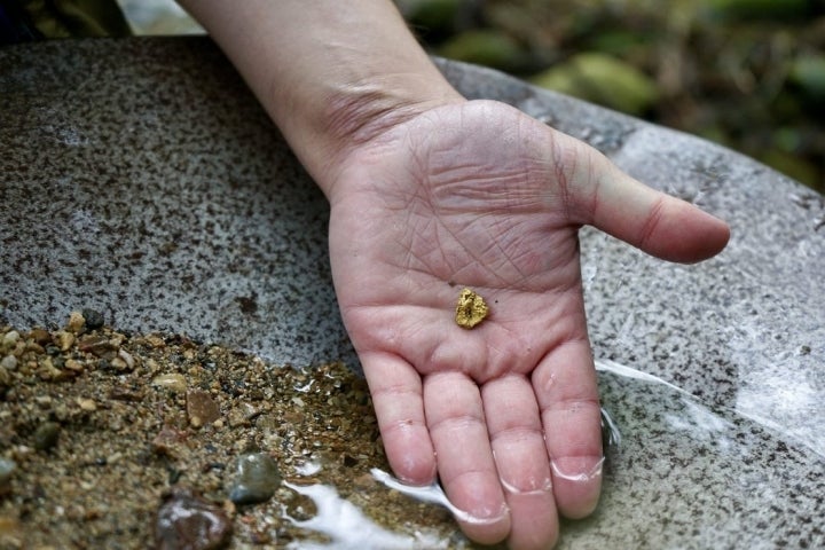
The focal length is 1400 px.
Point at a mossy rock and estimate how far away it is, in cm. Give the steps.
Position in the image: (602, 83)
Endpoints: (536, 75), (658, 94)
Apparent size = √((658 − 536)² + (94 − 75)²) = 123 px
True size ≈ 12.0 cm
Distance from the camera = focal length × true size / apparent size = 1400 × 12.0 / 123 = 136.6 cm
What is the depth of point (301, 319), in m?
0.834
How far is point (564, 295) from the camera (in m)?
0.786
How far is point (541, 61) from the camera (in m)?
1.450
